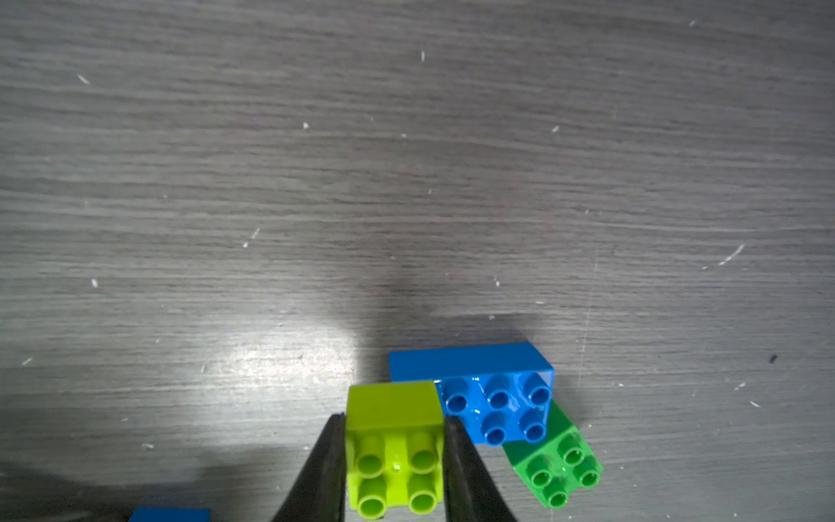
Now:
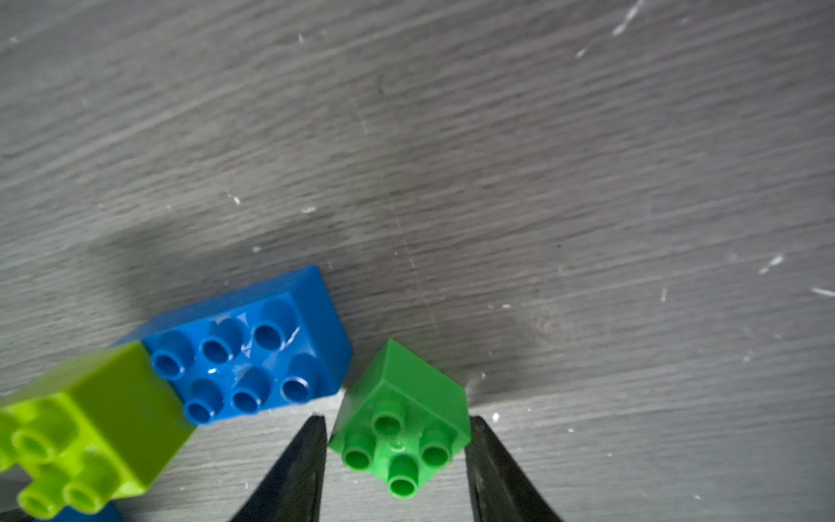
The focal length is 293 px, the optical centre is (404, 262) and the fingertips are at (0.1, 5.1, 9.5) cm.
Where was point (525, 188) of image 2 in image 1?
[657, 322]
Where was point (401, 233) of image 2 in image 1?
[585, 330]
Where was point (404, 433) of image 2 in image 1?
[578, 462]
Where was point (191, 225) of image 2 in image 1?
[455, 290]
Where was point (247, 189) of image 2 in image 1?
[509, 278]
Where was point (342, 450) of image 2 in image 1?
[533, 472]
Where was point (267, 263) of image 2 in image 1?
[494, 328]
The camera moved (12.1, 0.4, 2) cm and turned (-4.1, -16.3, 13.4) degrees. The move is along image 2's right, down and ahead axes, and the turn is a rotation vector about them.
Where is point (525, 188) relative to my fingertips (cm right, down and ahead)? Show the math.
Same point in image 1: (657, 322)
Lens distortion: small
Corrected for the turn = (657, 322) rotated by (4.1, 16.3, -13.4) degrees = (863, 224)
Disparity in x = 863 - 525 = 338 px
Pixels from centre = 863 - 404 = 459 px
Depth = (focal length · move right - pixels from centre · move ahead) / disparity = (293 · 12.1 - 459 · 2) / 338 = (3545.3 - 918) / 338 = 2627.3 / 338 = 7.8 cm
Right of the camera = (x - centre x) · depth / focal length = (525 - 404) · 7.8 / 293 = 3.2 cm
Down from the camera = (y - centre y) · depth / focal length = (188 - 262) · 7.8 / 293 = -2.0 cm
From the fingertips = (right, down, depth) - fingertips = (3.2, -2.0, 7.8) - (0.1, 5.1, 9.5) = (3.1, -7.1, -1.7) cm
Would closing now pinch that exact spot? no
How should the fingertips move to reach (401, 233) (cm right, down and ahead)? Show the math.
Same point in image 1: (585, 330)
Lens distortion: small
Corrected for the turn = (585, 330) rotated by (4.1, 16.3, -13.4) degrees = (739, 257)
Disparity in x = 739 - 401 = 338 px
Pixels from centre = 739 - 404 = 335 px
Depth = (focal length · move right - pixels from centre · move ahead) / disparity = (293 · 12.1 - 335 · 2) / 338 = (3545.3 - 670) / 338 = 2875.3 / 338 = 8.5 cm
Right of the camera = (x - centre x) · depth / focal length = (401 - 404) · 8.5 / 293 = -0.1 cm
Down from the camera = (y - centre y) · depth / focal length = (233 - 262) · 8.5 / 293 = -0.8 cm
From the fingertips = (right, down, depth) - fingertips = (-0.1, -0.8, 8.5) - (0.1, 5.1, 9.5) = (-0.2, -5.9, -1.0) cm
Would closing now pinch that exact spot? no
